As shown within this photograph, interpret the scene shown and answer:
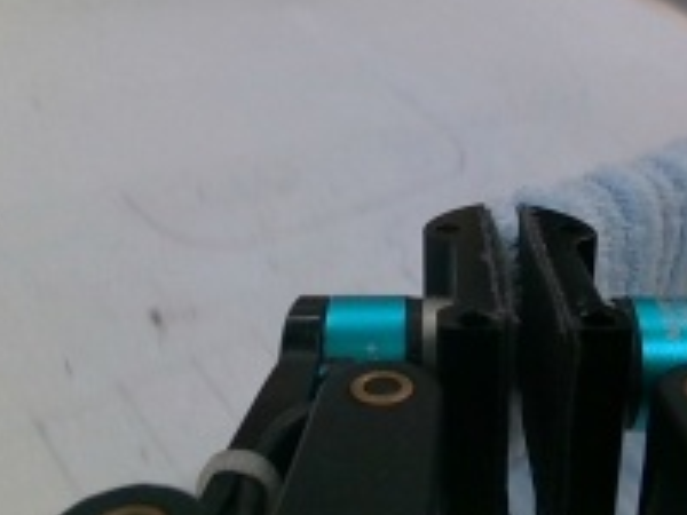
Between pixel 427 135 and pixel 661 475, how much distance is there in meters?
0.264

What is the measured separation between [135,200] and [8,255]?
0.142 feet

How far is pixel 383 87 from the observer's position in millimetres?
349

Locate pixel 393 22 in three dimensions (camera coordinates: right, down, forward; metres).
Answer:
(0.029, -0.131, 0.411)

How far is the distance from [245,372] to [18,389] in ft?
0.176

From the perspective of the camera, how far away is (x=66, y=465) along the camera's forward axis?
17.5cm

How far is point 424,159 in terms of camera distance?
30.7 cm

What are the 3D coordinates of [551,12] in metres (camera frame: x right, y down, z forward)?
(0.143, -0.169, 0.494)

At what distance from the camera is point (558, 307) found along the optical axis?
81 millimetres

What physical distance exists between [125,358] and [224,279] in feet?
0.133

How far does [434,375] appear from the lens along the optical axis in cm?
7.3

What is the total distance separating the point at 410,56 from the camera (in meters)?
0.381

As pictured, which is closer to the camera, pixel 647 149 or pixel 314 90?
pixel 314 90

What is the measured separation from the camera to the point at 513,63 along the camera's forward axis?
1.338 feet

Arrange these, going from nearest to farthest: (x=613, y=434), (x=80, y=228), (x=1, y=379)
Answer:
(x=613, y=434) → (x=1, y=379) → (x=80, y=228)

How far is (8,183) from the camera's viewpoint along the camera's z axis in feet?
0.792

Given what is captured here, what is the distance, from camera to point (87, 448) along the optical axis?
178 millimetres

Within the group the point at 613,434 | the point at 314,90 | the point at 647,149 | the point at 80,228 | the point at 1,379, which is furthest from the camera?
the point at 647,149

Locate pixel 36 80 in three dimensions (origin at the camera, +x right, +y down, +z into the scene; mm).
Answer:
(-113, -66, 289)

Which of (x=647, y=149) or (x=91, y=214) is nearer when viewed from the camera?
(x=91, y=214)

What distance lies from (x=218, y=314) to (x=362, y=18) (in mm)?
241
